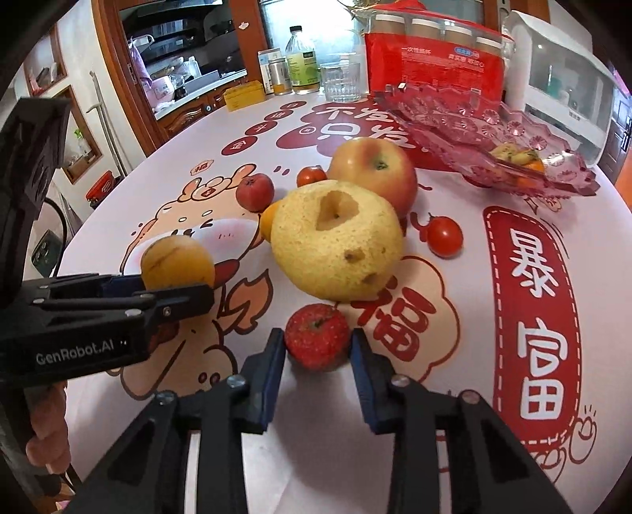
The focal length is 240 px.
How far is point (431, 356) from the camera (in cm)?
12.0
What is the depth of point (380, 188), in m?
0.143
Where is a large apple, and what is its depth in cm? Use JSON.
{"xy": [376, 165], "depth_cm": 14.7}
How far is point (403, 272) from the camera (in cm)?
15.5
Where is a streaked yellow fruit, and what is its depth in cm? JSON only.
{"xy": [336, 234], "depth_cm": 10.8}
